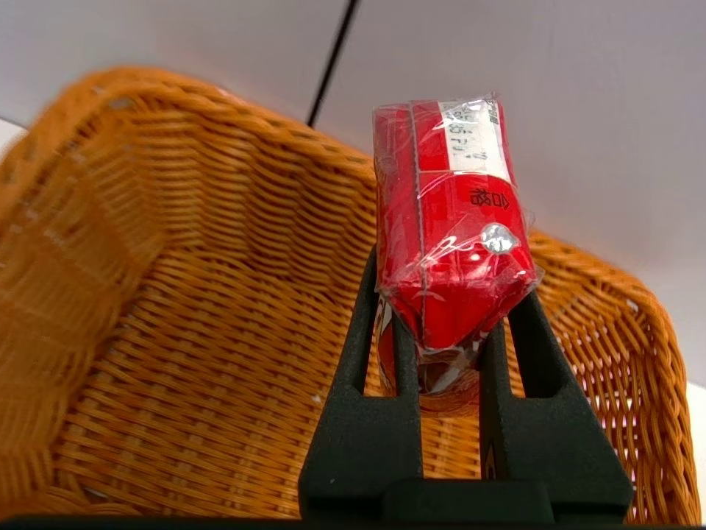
Work out how far point x=136, y=271 is from the camera's viewpoint. Give it in inches. Answer in JSON.
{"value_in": 9.2}

What's the z-distance of point x=585, y=189 from the camera, in inches? Answer in JSON.
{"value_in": 8.1}

Please verify whether the lens is less than 4.4 in from point x=643, y=231. Answer in JSON.
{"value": false}

Of the two, point x=6, y=76 and point x=607, y=27, which one is farther back? Answer in JSON.
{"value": "point x=6, y=76"}

the depth at point x=103, y=294, in inches? Answer in JSON.
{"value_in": 8.6}

Guess how far point x=56, y=131 is from the lens. Give it in inches. Answer in JSON.
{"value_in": 6.9}

